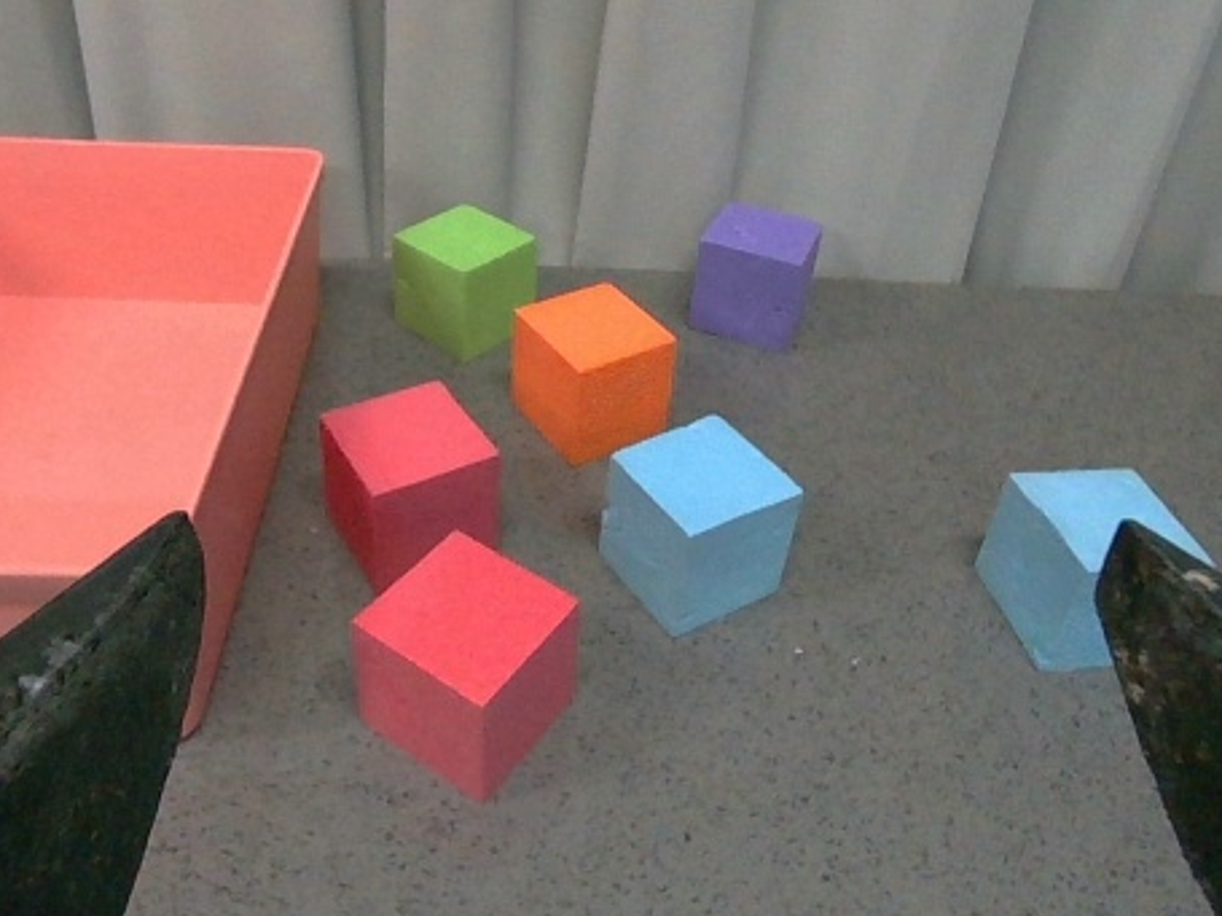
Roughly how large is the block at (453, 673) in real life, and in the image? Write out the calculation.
Real span ≈ 8.0 cm
Edge pixels: (401, 748), (526, 570)
Apparent span = √((526 - 401)² + (748 - 570)²) = 218 px
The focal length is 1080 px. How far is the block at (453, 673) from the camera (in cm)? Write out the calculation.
Distance from the camera = focal length · real span / apparent span = 1080 · 8.0 / 218 = 39.6 cm
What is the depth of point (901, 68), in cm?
64.4
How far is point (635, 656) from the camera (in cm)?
44.8
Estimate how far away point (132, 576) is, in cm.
8.7
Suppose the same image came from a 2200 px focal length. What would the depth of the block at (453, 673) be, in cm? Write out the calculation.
Distance from the camera = focal length · real span / apparent span = 2200 · 8.0 / 218 = 80.7 cm
